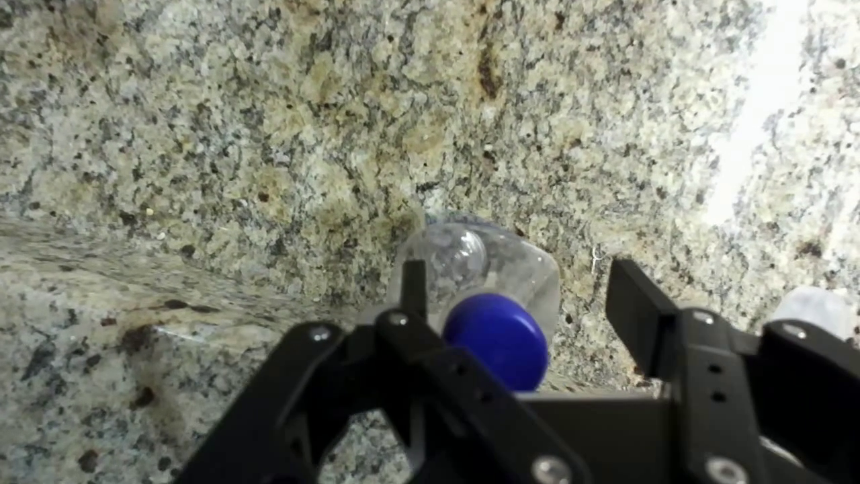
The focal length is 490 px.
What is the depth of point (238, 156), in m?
0.301
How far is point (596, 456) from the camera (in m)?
0.083
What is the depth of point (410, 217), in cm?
30.9
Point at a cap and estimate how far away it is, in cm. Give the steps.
Location: (497, 339)
Edge pixels: (457, 304), (546, 370)
Size in the image = √((546 − 457)² + (370 − 304)²) = 111 px
Actual size ≈ 3.1 cm
Depth = focal length × actual size ÷ size in the image = 490 × 3.1 ÷ 111 = 13.7 cm
